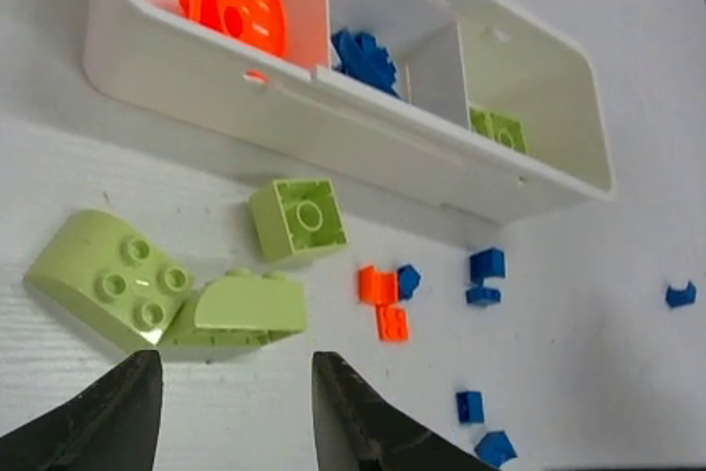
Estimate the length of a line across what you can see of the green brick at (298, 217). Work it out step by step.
Real size ≈ 3.7 cm
Endpoints: (258, 229), (339, 207)
Size in pixels = √((339 − 258)² + (229 − 207)²) = 84 px
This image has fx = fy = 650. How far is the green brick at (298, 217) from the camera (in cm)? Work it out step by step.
Distance = focal length × real size ÷ size in pixels = 650 × 3.7 ÷ 84 = 28.6 cm
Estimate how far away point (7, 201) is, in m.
0.224
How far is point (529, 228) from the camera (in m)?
0.396
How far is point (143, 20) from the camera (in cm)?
20.6
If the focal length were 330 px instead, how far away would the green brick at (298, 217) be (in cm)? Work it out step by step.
Distance = focal length × real size ÷ size in pixels = 330 × 3.7 ÷ 84 = 14.5 cm
